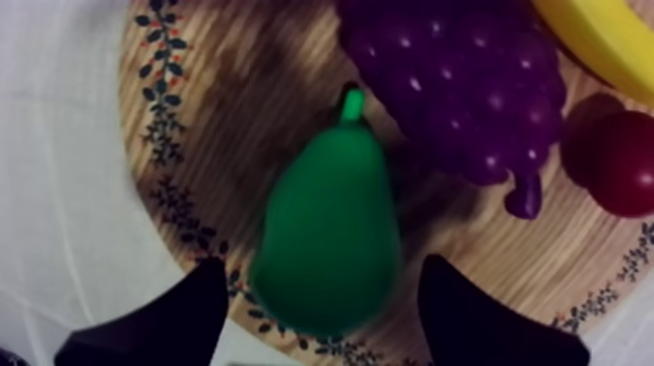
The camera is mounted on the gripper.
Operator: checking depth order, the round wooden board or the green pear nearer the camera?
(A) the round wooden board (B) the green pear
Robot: B
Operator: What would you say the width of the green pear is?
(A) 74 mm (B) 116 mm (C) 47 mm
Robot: C
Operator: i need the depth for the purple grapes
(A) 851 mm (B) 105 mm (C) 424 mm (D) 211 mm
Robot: B
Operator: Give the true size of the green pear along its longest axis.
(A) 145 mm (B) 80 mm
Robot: B
